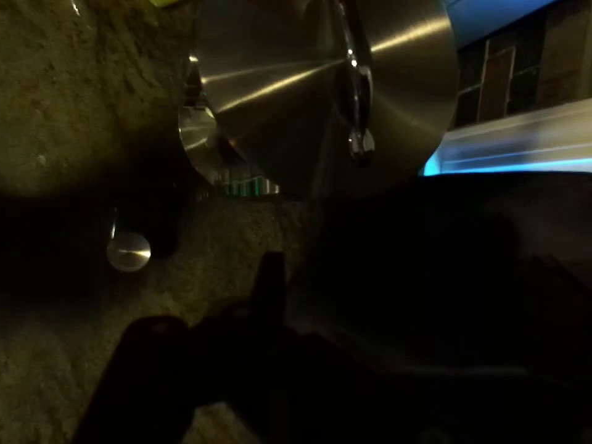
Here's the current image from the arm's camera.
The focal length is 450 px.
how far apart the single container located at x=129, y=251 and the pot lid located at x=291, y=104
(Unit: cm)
Approximately 29.4 centimetres
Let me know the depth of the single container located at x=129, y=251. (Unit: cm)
Approximately 50.0 centimetres
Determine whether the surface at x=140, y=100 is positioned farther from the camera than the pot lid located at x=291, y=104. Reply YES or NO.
YES
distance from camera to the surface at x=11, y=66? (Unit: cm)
Approximately 54.5 centimetres
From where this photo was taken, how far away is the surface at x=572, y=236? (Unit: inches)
Approximately 14.0 inches
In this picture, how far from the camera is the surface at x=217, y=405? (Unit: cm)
Approximately 62.9 centimetres
